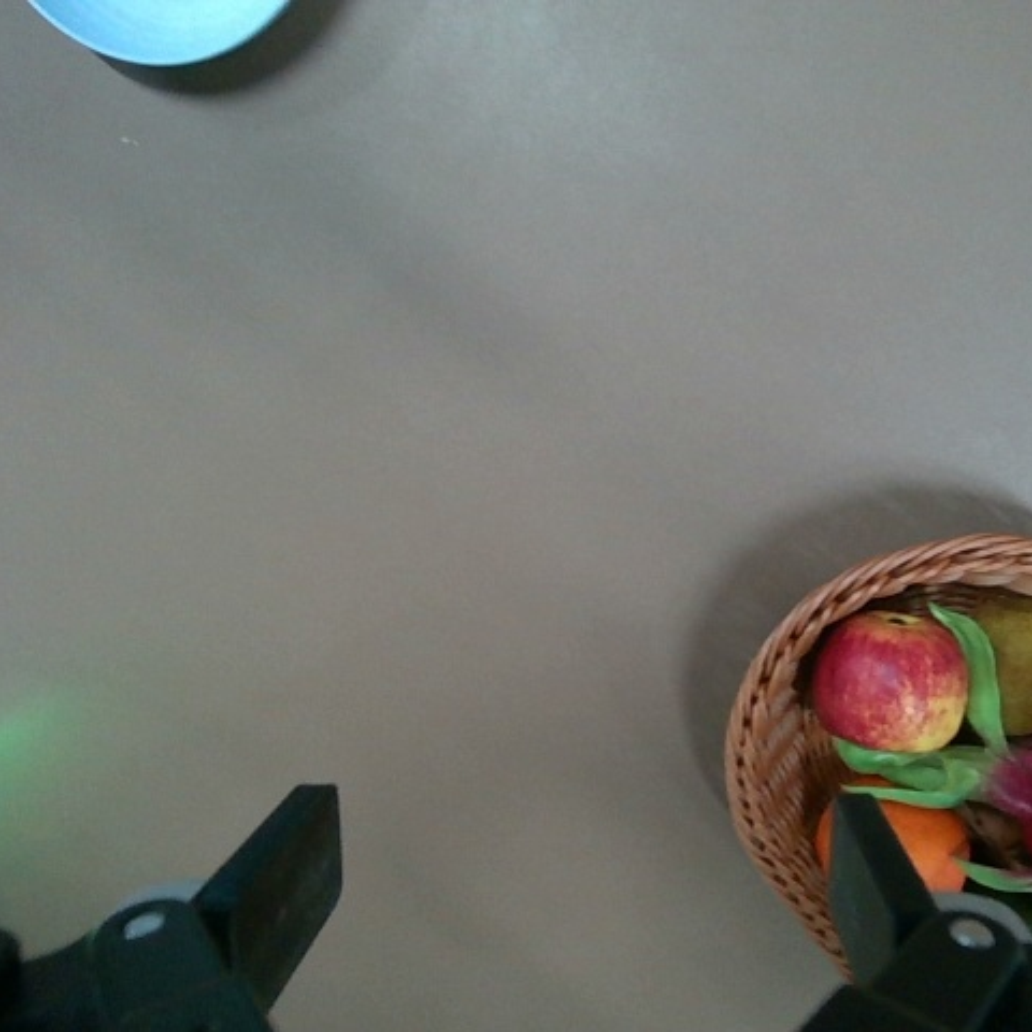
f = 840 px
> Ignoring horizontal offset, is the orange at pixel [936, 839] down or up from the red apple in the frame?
down
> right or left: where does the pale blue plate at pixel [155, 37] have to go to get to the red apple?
right
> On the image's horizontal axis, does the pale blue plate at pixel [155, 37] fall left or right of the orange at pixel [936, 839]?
left
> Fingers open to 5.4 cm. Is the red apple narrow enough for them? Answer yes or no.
no
